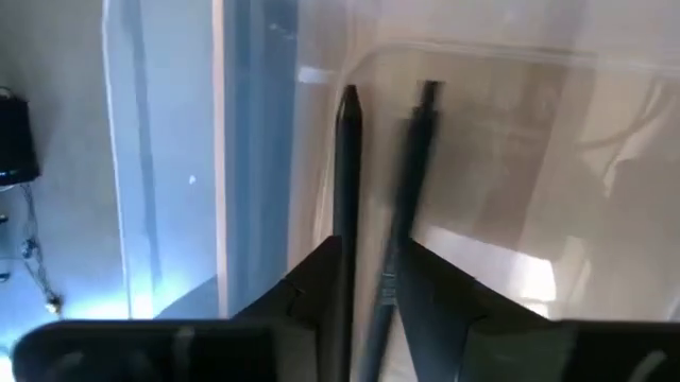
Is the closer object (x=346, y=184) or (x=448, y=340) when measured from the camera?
(x=448, y=340)

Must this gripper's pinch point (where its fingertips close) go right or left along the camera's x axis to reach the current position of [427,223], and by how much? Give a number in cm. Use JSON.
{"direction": "right", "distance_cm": 2.1}

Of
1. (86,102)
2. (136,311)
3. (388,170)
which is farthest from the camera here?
(136,311)

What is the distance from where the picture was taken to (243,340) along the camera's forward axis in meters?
0.036

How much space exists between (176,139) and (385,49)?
0.119m

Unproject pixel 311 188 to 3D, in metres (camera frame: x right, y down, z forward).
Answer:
(-0.013, -0.002, 0.143)

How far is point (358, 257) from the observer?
137 mm

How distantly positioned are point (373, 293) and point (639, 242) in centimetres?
8.7

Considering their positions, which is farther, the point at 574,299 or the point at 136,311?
the point at 136,311

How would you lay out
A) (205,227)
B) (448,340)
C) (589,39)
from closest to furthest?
(448,340) → (589,39) → (205,227)

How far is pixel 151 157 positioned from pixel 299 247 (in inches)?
4.11

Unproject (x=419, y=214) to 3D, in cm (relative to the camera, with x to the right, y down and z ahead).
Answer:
(2.8, 0.8, 12.4)

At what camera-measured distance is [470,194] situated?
0.115 m

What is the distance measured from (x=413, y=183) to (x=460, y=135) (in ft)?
0.072

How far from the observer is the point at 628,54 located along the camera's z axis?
8.9 centimetres

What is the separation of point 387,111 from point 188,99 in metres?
0.103

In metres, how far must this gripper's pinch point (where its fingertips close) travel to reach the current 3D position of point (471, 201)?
0.038

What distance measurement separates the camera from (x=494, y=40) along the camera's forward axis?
0.336 ft

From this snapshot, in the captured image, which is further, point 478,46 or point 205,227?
point 205,227

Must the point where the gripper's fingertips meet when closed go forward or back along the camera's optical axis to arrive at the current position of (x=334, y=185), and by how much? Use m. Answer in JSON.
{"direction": "forward", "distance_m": 0.019}

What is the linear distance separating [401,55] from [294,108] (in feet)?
0.152

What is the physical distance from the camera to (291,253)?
0.156 meters

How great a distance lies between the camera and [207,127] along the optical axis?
166 millimetres

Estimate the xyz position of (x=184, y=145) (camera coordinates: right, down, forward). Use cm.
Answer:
(-8.1, -2.5, 17.6)

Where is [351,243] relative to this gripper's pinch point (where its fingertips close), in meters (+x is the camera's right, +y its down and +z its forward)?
(-0.007, 0.000, 0.021)

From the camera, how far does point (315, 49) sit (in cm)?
12.9

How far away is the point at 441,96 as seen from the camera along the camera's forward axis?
0.371 ft
